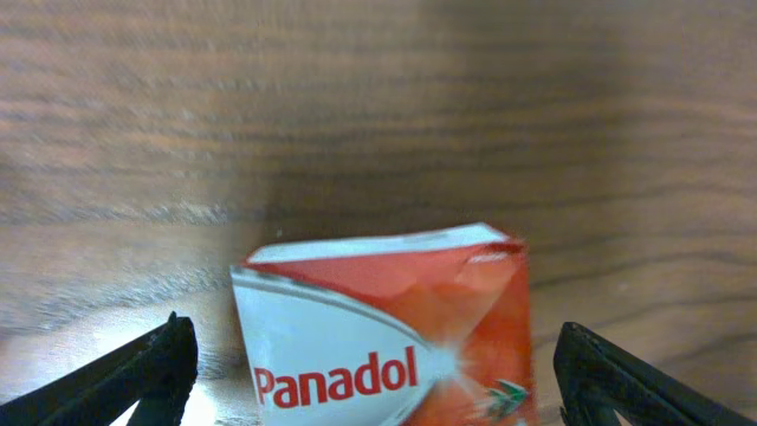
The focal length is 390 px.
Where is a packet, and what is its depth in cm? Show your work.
Location: (385, 317)
Endpoints: (244, 338), (528, 322)
Span in the image = √((528 − 244)² + (338 − 322)²) = 284 px
True span ≈ 6.4 cm
Distance = focal length × true span / span in the image = 390 × 6.4 / 284 = 8.8 cm
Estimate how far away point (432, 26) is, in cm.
12.4
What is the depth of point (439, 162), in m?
0.124
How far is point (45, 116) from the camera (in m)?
0.110
